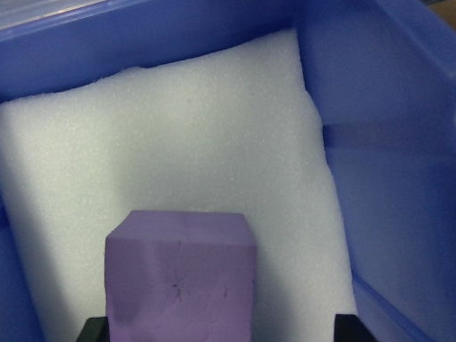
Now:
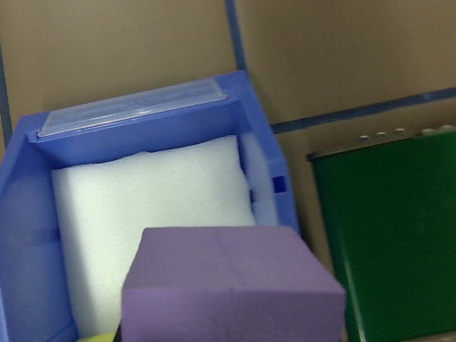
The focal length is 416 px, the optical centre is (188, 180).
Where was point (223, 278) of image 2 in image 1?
moved
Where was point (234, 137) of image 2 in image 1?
[292, 32]
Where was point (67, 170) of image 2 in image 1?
[3, 107]
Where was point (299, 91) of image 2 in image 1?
out of view
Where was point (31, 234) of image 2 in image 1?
out of view
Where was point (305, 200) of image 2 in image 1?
hidden
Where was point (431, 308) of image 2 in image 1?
out of view
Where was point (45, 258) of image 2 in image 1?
out of view
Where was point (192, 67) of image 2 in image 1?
out of view
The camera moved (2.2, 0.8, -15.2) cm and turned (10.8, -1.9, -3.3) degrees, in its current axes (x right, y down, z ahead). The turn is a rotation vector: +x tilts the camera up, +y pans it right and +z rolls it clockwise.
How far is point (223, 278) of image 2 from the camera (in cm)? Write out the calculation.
Match in image 1: it moved, so can't triangulate
Depth by eye ≈ 11.7 cm
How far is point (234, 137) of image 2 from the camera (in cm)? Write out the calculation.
Match in image 1: (292, 32)
Lens distortion: small
Without the rotation = (292, 32) rotated by (-10.8, 1.9, 3.3) degrees = (308, 121)
Shift in x = 308 − 234 = 74 px
Pixels from centre = 308 − 188 = 120 px
Depth = (focal length × move right − pixels from centre × move ahead) ÷ shift = (416 × 2.2 − 120 × (-15.2)) ÷ 74 = (915.2 − (-1824)) ÷ 74 = 2739.2 ÷ 74 = 37.0 cm
